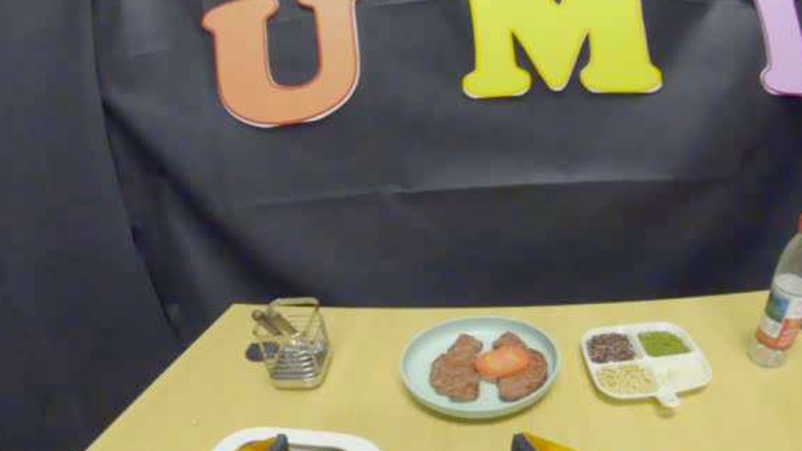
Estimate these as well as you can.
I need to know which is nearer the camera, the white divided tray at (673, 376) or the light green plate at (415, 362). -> the white divided tray
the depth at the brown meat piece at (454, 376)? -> roughly 54.5 centimeters
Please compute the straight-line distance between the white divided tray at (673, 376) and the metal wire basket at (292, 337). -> roughly 48.0 centimeters
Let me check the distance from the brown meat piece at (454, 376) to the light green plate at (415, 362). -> roughly 6.3 centimeters
